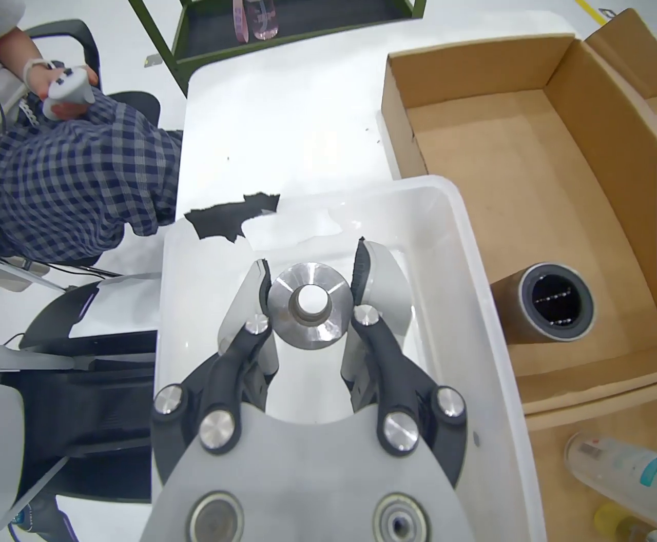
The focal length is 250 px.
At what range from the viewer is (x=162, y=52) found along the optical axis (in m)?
0.563

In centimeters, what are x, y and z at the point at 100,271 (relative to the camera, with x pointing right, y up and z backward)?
(-56.1, -2.8, -61.2)

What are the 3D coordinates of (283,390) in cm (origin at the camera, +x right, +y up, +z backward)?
(-3.2, -11.6, -21.8)

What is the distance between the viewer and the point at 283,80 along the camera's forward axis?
0.343 m

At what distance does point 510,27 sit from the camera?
0.322 metres

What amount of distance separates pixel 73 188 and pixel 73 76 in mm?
190

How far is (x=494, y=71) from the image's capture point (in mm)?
255

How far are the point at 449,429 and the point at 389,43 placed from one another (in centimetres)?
45.8

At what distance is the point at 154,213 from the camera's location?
1.177 feet

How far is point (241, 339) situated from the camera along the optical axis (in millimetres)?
83

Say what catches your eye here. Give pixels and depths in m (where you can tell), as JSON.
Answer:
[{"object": "clear bottle", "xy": [616, 464]}, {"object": "clear plastic bin", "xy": [462, 227]}, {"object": "round silver metal bushing", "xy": [308, 312]}, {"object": "dark cylindrical bearing", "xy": [554, 304], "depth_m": 0.158}, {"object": "checked shirt", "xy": [77, 179], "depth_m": 0.310}]

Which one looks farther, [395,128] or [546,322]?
[395,128]

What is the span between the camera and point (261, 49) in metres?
0.586

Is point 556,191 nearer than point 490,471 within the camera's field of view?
No

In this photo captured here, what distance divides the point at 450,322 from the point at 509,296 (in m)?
0.042

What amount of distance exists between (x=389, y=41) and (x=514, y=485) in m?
0.489

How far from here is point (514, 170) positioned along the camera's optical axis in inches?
9.75

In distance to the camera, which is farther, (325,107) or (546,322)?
(325,107)
